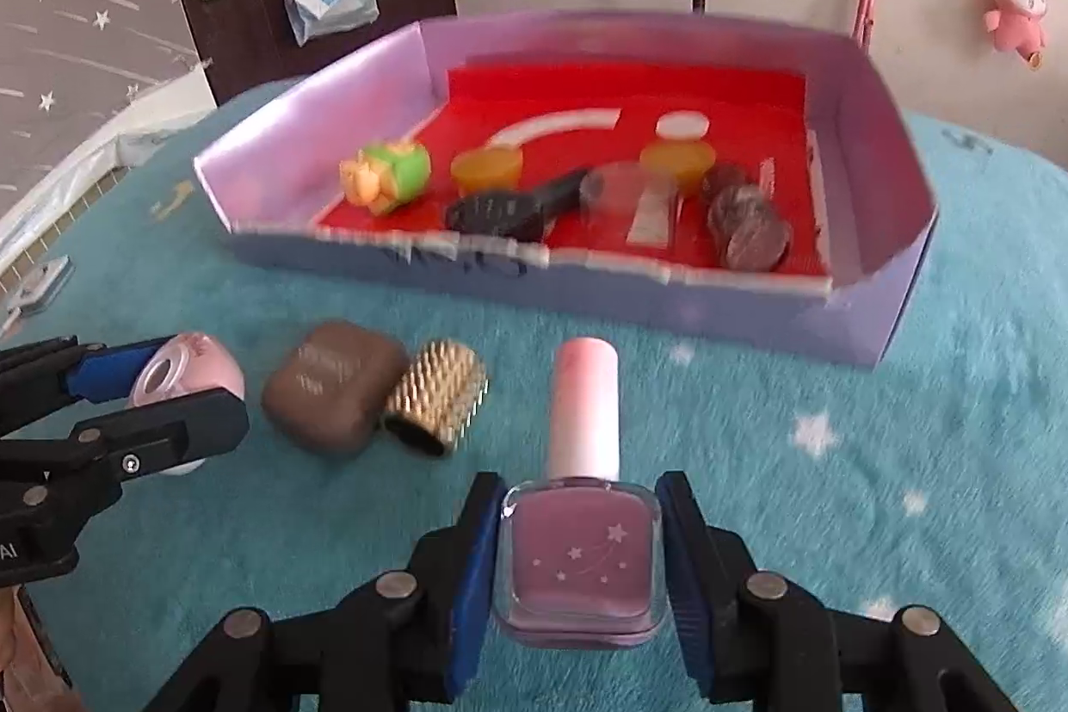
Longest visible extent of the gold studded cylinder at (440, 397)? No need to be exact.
Around 4 cm.
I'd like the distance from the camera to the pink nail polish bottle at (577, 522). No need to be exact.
Around 10 cm.
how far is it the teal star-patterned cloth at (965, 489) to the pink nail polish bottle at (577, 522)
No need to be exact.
Around 13 cm.
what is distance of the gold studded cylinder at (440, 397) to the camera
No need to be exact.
Around 15 cm.
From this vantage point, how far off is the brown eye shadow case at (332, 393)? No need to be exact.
Around 16 cm.
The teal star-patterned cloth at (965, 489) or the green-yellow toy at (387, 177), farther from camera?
The green-yellow toy.
